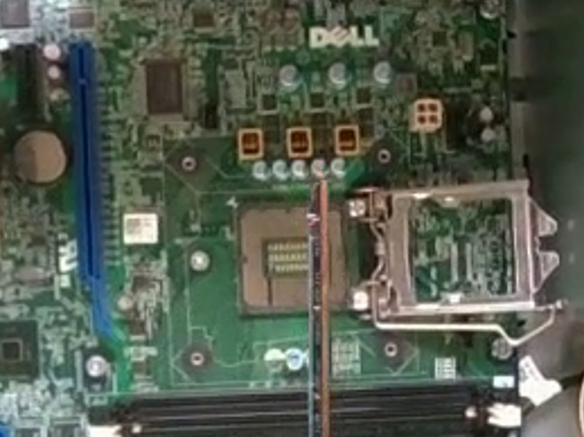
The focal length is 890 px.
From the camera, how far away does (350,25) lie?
1.147ft

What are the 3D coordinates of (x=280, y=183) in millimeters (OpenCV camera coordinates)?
(-5, -13, 345)

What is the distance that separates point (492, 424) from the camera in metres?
0.335

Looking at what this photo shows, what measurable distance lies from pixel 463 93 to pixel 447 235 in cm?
5.5

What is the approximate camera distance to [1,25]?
342mm

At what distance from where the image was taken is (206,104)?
0.338 meters

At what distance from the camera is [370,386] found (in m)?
0.340

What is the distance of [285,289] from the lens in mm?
342

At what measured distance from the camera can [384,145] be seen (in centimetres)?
34.8

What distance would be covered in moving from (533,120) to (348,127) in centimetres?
7.3

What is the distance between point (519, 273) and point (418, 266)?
4.0cm

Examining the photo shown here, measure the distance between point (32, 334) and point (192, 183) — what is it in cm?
8.5

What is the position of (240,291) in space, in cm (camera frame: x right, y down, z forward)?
(-2.0, 2.8, 34.1)

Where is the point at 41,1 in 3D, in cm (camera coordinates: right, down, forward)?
(-9.6, -8.3, 34.5)

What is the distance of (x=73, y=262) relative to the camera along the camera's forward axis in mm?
341

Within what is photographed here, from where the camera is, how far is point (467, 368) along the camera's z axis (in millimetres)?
346
